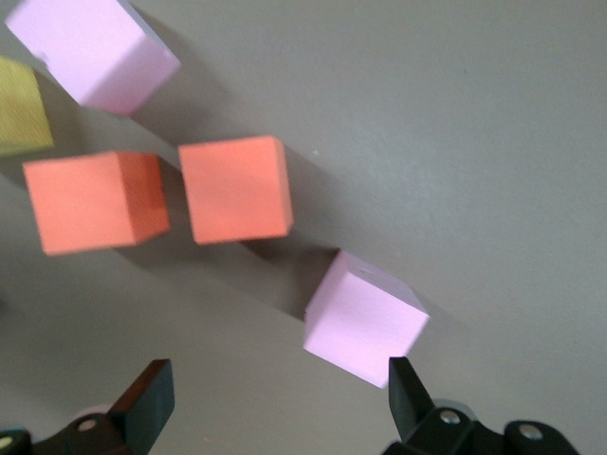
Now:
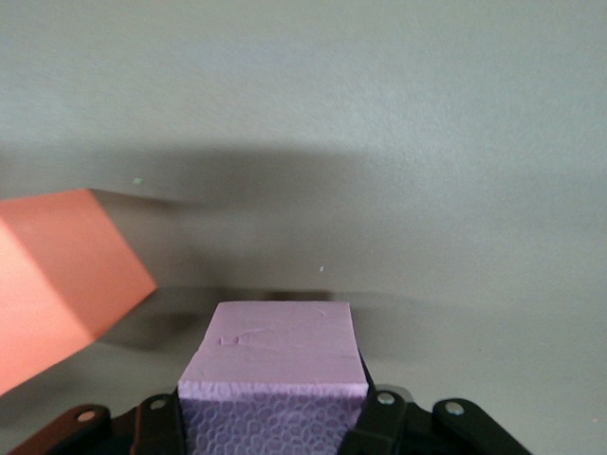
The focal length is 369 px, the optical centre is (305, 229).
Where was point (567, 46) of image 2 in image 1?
[594, 189]
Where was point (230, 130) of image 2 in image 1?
[387, 149]
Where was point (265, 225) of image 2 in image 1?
[379, 213]
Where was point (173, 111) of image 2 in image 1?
[359, 123]
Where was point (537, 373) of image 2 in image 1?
[496, 375]
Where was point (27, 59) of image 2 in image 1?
[290, 55]
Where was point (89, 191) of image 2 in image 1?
[283, 145]
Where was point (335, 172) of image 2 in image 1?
[435, 201]
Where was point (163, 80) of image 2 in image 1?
[363, 103]
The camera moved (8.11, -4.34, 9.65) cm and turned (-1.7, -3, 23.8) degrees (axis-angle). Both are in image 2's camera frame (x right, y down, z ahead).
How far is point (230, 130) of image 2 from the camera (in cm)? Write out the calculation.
Same point in image 1: (387, 149)
Lens distortion: small
With the camera's turn undone = (387, 149) rotated by (1.7, 3, -23.8) degrees = (365, 106)
Shift in x = 365 - 230 = 135 px
Pixels from centre = 365 - 305 = 60 px
Depth = (focal length * move right - pixels from centre * move ahead) / shift = (369 * 8.11 - 60 * 9.65) / 135 = (2992.59 - 579) / 135 = 2413.59 / 135 = 17.9 cm
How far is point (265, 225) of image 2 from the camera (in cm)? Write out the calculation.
Same point in image 1: (379, 213)
Lens distortion: small
With the camera's turn undone = (379, 213) rotated by (1.7, 3, -23.8) degrees = (384, 169)
Shift in x = 384 - 265 = 119 px
Pixels from centre = 384 - 305 = 79 px
Depth = (focal length * move right - pixels from centre * move ahead) / shift = (369 * 8.11 - 79 * 9.65) / 119 = (2992.59 - 762.35) / 119 = 2230.24 / 119 = 18.7 cm
